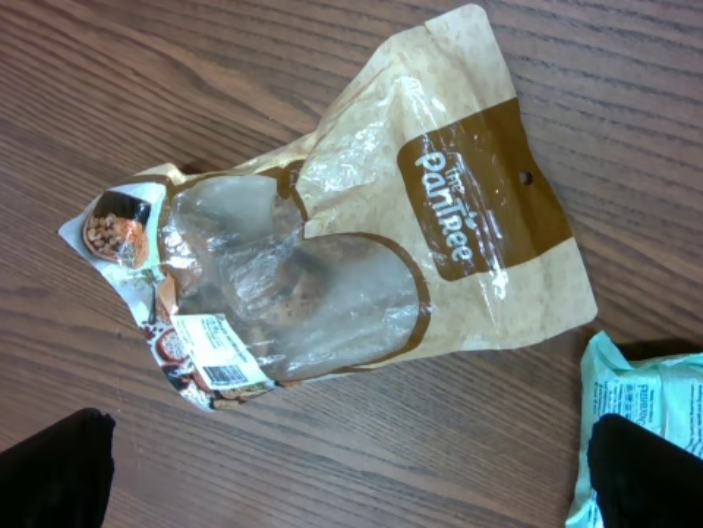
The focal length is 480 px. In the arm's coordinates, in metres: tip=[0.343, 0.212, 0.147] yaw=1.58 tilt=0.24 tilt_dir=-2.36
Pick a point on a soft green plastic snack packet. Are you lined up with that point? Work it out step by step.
Soft green plastic snack packet: at (690, 396)
Going straight down, the gripper lands at: (411, 262)
Gap right in the image ≈ 0.123 m
Gap up in the image ≈ -0.049 m
Image right, in the arm's axes = (cos(yaw), sin(yaw)) = (cos(1.58), sin(1.58)) = (-0.009, 1.000)
Image up, in the arm's axes = (-sin(yaw), cos(yaw)) = (-1.000, -0.009)
Move = gap right * image right + gap up * image up = 0.123 * (-0.009, 1.000) + (-0.049) * (-1.000, -0.009) = (0.048, 0.123) m
New position = tip + move = (0.343, 0.212) + (0.048, 0.123) = (0.391, 0.335) m
Length of the move = sqrt(0.048^2 + 0.123^2) = 0.132 m
Lined up (within 0.02 m)? 0.132 >= 0.02, so no
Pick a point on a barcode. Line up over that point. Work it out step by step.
Barcode: at (224, 374)
Going straight down, the gripper lands at: (411, 262)
Gap right in the image ≈ -0.097 m
Gap up in the image ≈ -0.065 m
Image right, in the arm's axes = (cos(yaw), sin(yaw)) = (cos(1.58), sin(1.58)) = (-0.009, 1.000)
Image up, in the arm's axes = (-sin(yaw), cos(yaw)) = (-1.000, -0.009)
Move = gap right * image right + gap up * image up = -0.097 * (-0.009, 1.000) + (-0.065) * (-1.000, -0.009) = (0.066, -0.096) m
New position = tip + move = (0.343, 0.212) + (0.066, -0.096) = (0.409, 0.116) m
Length of the move = sqrt(0.066^2 + (-0.096)^2) = 0.116 m
Lined up to begin with (within 0.02 m)? 0.116 >= 0.02, so no
